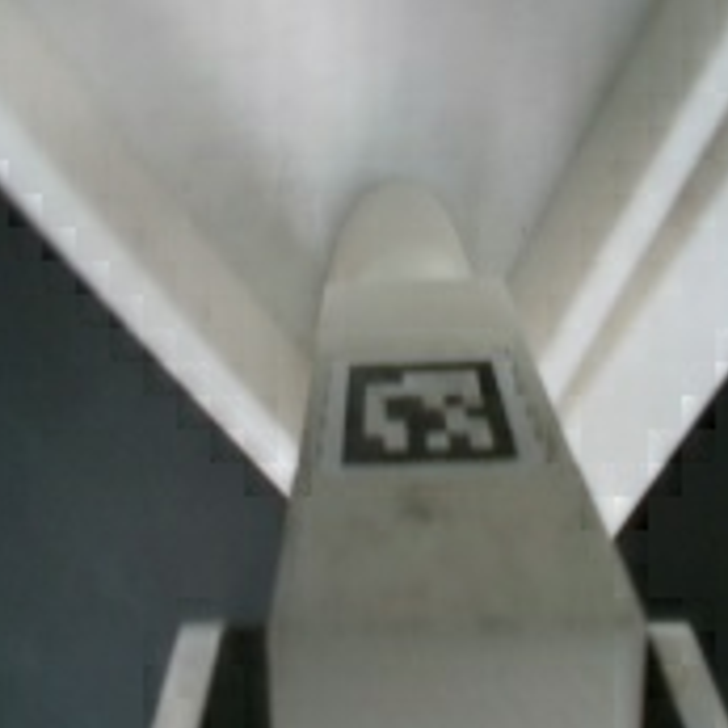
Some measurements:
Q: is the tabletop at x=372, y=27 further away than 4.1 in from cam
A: Yes
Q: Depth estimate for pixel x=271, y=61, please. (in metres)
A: Around 0.14 m
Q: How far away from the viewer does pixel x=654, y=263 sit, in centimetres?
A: Around 13 cm
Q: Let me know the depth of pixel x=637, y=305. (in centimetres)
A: Around 13 cm
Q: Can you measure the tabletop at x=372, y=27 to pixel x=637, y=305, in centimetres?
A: Around 6 cm
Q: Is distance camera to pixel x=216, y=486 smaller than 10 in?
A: Yes
